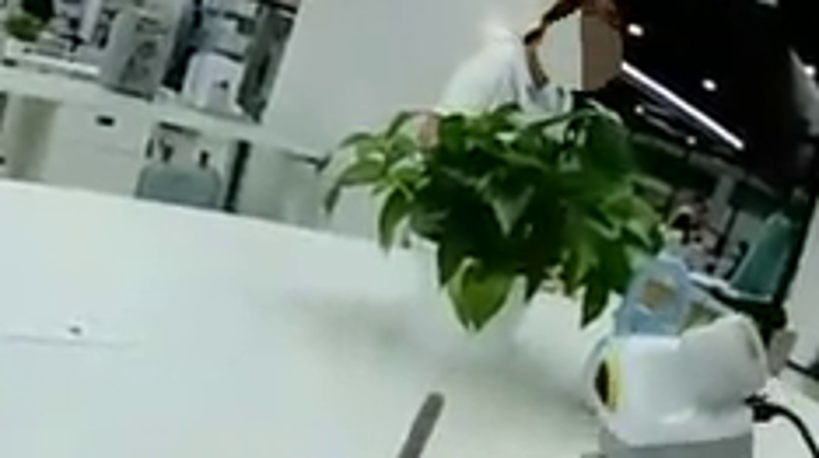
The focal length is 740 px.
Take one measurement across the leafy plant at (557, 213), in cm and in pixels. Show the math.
Actual size ≈ 32.4 cm
Endpoints: (381, 225), (653, 208)
Size in pixels = √((653 - 381)² + (225 - 208)²) = 273 px
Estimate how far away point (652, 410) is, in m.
0.295
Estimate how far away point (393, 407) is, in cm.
67.8
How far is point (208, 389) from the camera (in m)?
0.594
